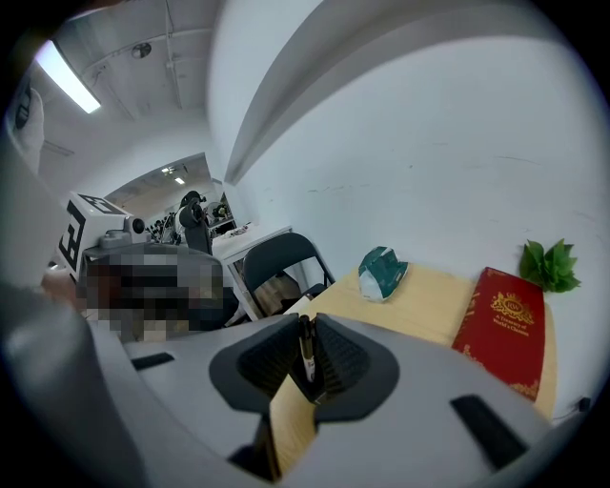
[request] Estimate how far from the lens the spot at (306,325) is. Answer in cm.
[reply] In camera coordinates, the spot at (306,325) has a depth of 10 cm.
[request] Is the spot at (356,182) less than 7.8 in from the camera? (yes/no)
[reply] No
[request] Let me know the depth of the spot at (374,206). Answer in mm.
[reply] The spot at (374,206) is at a depth of 465 mm.
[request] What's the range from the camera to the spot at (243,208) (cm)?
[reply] The depth of the spot at (243,208) is 246 cm.
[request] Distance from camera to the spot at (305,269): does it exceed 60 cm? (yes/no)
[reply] Yes
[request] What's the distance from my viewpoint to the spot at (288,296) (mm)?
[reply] The spot at (288,296) lies at roughly 1516 mm from the camera.
